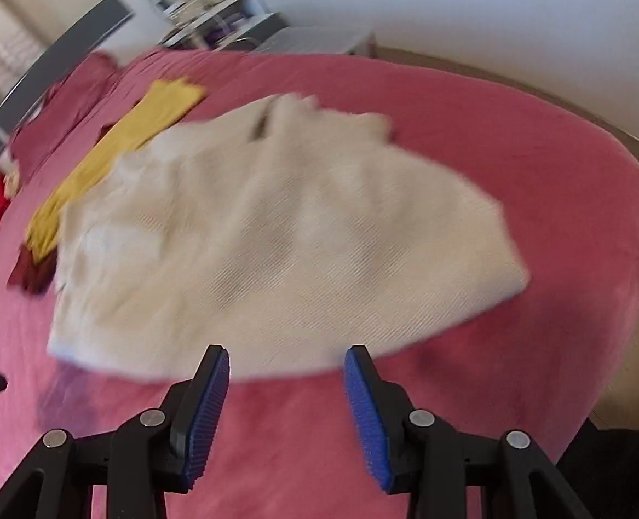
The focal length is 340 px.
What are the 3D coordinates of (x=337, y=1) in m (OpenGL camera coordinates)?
(0.098, 0.979, -0.996)

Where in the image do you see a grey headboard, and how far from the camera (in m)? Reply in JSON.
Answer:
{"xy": [19, 112], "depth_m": 1.008}

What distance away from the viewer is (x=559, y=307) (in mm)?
163

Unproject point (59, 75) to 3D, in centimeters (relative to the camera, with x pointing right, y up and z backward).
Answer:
(-122.8, 90.8, -106.2)

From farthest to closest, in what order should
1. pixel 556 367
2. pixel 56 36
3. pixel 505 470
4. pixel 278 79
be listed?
1. pixel 56 36
2. pixel 278 79
3. pixel 556 367
4. pixel 505 470

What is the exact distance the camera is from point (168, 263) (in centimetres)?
27.5

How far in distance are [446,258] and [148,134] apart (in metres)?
0.48

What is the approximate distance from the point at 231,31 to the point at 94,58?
0.70 metres

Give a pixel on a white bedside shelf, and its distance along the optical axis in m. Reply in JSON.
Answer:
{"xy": [216, 12], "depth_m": 1.239}

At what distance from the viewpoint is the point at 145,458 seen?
56 millimetres

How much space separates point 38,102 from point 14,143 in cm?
23.9

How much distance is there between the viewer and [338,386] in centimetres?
19.4

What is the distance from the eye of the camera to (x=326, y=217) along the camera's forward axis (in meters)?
0.21

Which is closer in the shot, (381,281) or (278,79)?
(381,281)

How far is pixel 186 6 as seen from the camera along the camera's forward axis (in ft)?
3.85

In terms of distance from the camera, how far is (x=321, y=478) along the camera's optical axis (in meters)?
0.17

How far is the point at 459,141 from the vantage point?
0.832 feet

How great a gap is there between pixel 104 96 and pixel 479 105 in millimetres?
1470
